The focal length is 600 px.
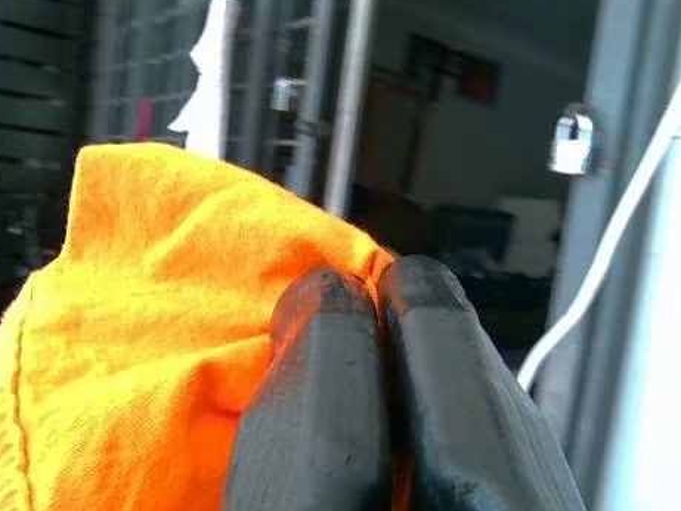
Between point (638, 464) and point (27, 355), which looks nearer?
point (27, 355)

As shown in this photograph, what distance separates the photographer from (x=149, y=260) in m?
0.111

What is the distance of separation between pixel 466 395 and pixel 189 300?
0.059 meters

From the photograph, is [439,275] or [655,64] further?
[655,64]

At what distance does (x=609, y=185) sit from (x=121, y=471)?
76.5 cm

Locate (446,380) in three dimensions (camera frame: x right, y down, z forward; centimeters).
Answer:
(1.1, 1.3, 6.5)

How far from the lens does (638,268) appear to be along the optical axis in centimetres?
74.9

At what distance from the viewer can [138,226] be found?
0.369 ft

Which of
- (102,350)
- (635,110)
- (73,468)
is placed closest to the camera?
(73,468)

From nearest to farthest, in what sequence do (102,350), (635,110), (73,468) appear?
(73,468), (102,350), (635,110)

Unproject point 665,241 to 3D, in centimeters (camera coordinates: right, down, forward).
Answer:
(39.7, -1.8, 74.4)

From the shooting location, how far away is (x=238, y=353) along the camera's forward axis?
0.313 ft

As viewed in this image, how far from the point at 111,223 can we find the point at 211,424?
4.6 centimetres

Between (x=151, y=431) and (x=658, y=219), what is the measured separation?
79.1 cm

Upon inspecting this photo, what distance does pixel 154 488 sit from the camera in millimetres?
80

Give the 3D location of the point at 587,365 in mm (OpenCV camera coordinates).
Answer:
(306, 137, 756)

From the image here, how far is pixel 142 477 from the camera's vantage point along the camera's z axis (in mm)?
80

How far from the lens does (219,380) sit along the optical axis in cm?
9.2

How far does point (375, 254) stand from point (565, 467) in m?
0.048

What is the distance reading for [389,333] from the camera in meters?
0.079

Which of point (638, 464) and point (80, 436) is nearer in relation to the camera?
point (80, 436)

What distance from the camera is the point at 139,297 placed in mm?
107

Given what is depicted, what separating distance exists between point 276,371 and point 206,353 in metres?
0.031
